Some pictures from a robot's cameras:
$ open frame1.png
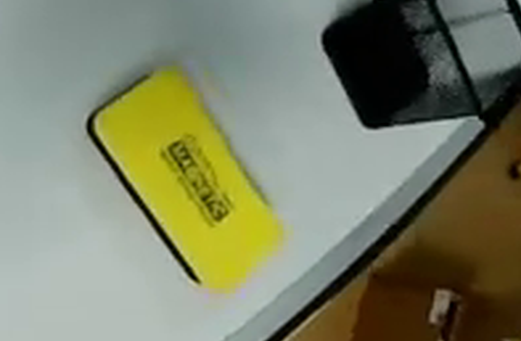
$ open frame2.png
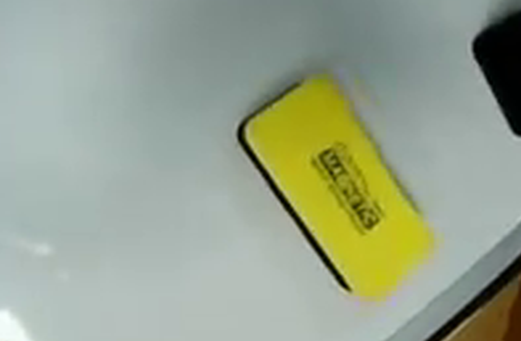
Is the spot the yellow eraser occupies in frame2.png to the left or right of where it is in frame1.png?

right

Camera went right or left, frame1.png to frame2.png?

left

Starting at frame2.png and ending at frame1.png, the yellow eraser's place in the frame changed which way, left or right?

left

